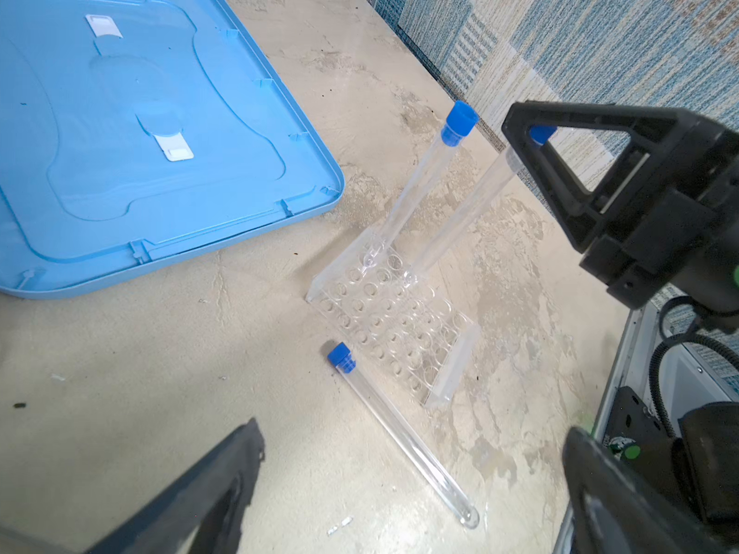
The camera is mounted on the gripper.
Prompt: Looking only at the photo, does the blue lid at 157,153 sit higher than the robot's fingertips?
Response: yes

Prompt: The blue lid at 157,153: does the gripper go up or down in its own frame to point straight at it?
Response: up

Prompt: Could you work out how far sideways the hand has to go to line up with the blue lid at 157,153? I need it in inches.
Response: left 7.9 in

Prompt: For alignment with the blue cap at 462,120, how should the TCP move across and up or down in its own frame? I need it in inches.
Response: right 1.2 in; up 3.1 in

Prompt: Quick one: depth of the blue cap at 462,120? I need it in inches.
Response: around 6.9 in

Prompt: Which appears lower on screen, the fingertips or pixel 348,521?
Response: pixel 348,521

